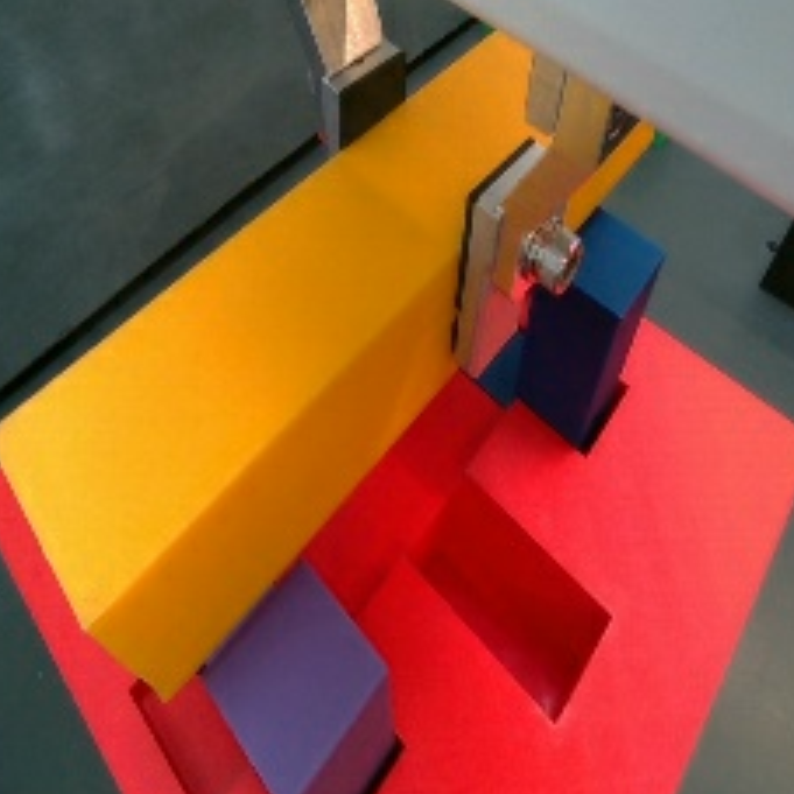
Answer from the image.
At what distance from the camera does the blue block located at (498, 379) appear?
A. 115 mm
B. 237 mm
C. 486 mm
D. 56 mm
B.
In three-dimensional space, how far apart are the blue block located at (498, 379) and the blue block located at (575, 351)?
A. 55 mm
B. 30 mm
A.
